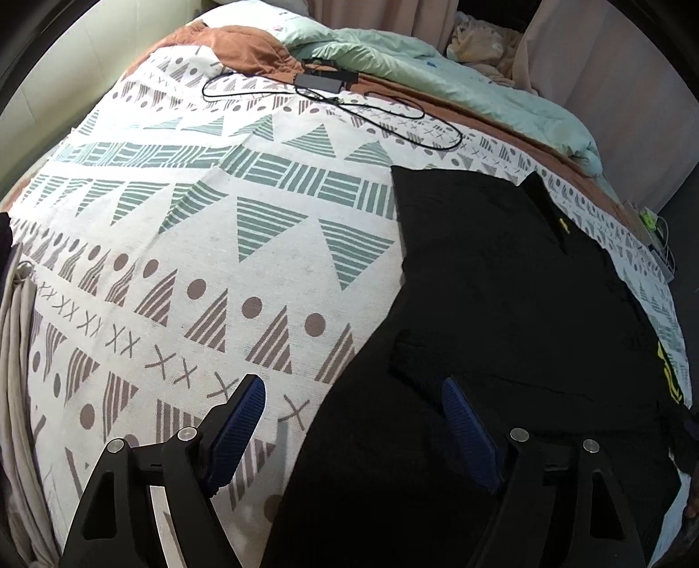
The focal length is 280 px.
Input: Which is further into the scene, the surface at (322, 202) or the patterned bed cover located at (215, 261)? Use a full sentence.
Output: Given the surface at (322, 202) and the patterned bed cover located at (215, 261), the farther one from the lens is the surface at (322, 202).
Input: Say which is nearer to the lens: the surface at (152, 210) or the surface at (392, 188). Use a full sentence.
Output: Looking at the surface at (152, 210) and the surface at (392, 188), what sits nearer the lens is the surface at (152, 210).
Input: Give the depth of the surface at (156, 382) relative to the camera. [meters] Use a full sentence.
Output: In this image, the depth of the surface at (156, 382) is roughly 0.134 m.
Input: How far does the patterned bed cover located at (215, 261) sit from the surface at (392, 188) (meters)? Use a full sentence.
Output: A string stretched from the surface at (392, 188) to the patterned bed cover located at (215, 261) would measure 0.202 m.
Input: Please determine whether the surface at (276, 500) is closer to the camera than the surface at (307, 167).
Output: Yes
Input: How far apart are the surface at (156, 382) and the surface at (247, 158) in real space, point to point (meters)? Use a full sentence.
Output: distance from the surface at (156, 382) to the surface at (247, 158) is roughly 0.250 m
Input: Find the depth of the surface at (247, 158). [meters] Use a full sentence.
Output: The camera sees the surface at (247, 158) at a depth of 0.280 m.
